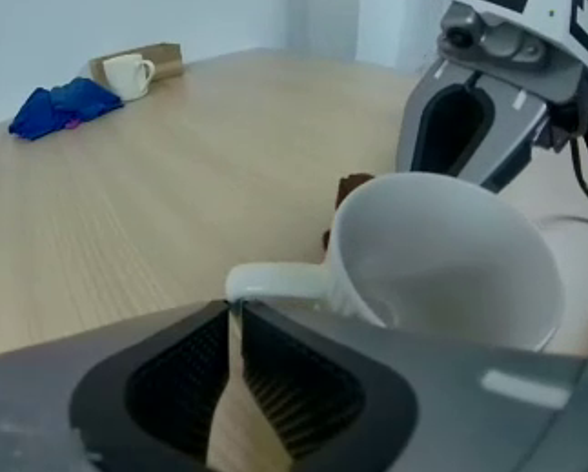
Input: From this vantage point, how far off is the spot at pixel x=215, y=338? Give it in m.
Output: 0.107
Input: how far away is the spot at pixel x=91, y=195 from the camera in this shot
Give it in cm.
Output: 25.1
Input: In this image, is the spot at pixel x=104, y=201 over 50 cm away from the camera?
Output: no
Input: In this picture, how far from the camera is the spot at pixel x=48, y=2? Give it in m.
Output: 0.321
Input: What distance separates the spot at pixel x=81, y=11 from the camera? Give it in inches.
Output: 15.5
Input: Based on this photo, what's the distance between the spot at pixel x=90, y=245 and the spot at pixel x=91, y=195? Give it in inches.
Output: 3.2
